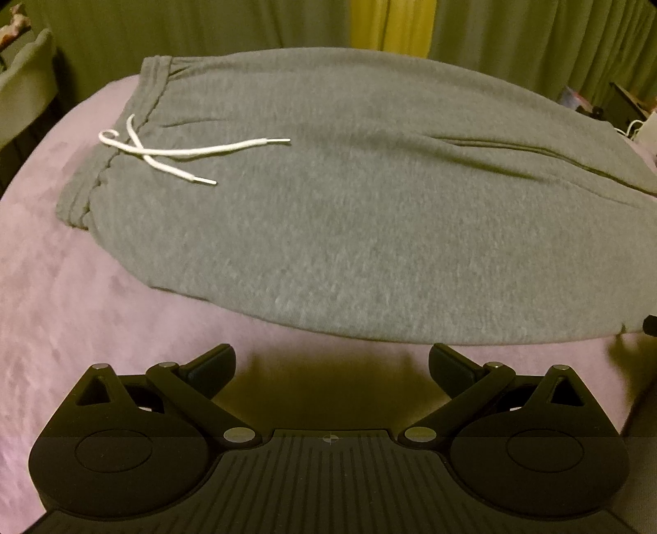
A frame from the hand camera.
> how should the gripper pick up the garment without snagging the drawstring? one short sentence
Pinch a fold of the fabric away from the cord and lift slowly.
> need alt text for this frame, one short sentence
A robot gripper faces grey drawstring sweatpants laid on a fluffy pink surface.
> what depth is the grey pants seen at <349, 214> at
about 9.2 inches
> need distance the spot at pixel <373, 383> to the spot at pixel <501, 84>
about 14.8 inches
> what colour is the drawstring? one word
White
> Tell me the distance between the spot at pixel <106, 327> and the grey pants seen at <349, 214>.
about 8.5 inches
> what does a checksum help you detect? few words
Corrupted or altered data
